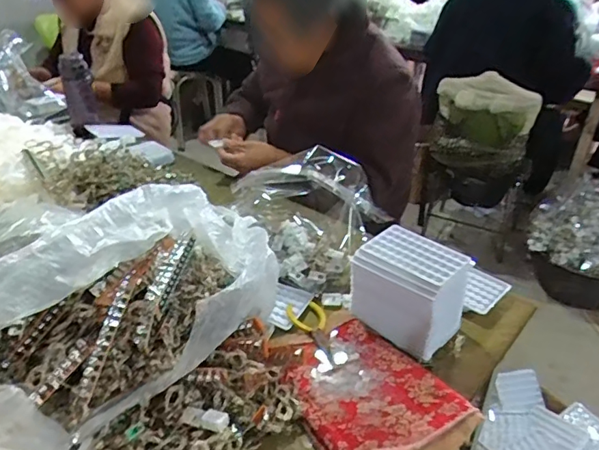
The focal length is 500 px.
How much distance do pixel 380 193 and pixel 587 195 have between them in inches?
39.20

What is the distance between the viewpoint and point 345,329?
2.173 ft

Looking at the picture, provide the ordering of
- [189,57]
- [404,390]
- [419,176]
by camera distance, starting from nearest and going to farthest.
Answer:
[404,390] → [419,176] → [189,57]

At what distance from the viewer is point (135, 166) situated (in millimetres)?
991

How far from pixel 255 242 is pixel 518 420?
2.396ft

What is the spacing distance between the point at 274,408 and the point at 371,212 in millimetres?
365

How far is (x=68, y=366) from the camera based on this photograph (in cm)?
48.4

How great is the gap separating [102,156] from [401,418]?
73.1cm

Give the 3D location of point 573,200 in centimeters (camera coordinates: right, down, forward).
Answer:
(90.9, -8.0, 164.4)

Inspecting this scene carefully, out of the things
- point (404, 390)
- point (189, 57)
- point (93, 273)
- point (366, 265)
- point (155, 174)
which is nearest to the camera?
point (93, 273)

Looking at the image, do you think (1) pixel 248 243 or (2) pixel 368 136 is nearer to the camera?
(1) pixel 248 243

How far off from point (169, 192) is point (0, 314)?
22.0 cm

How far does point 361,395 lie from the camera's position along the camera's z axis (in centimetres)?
57.4

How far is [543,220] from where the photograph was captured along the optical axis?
5.444 feet

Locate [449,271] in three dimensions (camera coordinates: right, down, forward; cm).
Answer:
(18.4, 5.7, 60.4)

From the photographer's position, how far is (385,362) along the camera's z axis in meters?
0.616

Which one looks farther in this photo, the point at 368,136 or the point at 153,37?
the point at 153,37

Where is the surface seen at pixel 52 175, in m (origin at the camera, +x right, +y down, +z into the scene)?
(-0.452, -0.090, 0.905)

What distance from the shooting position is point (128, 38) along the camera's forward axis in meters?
1.552

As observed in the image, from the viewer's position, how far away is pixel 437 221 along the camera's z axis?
220.4 centimetres

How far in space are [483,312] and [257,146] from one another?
58.2cm

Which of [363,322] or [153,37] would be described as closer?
[363,322]

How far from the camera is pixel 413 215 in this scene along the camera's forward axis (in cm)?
235.5
